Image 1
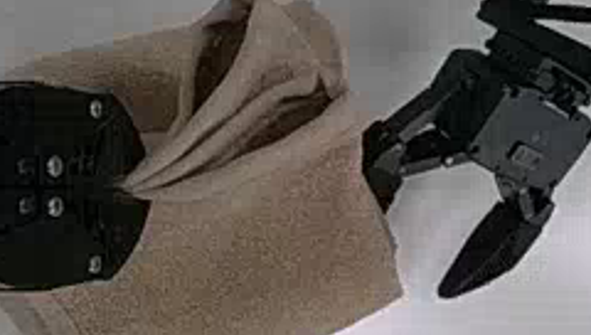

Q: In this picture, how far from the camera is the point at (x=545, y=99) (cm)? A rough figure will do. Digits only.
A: 27
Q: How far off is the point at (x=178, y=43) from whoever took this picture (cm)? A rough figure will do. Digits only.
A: 28
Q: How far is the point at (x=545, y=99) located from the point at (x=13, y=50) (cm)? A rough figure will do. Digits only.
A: 26
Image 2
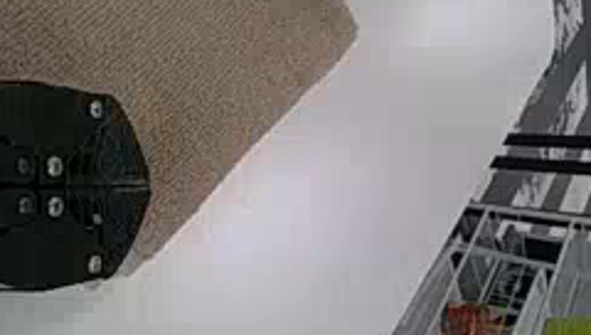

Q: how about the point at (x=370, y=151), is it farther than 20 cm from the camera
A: Yes.
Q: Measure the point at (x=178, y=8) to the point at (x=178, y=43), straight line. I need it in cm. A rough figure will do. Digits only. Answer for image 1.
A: 2
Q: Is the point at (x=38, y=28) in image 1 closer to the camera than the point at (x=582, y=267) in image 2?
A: Yes.
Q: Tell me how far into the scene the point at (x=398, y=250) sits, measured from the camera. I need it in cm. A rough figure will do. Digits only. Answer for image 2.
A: 44
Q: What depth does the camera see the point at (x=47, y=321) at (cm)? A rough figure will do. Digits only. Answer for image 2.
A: 22
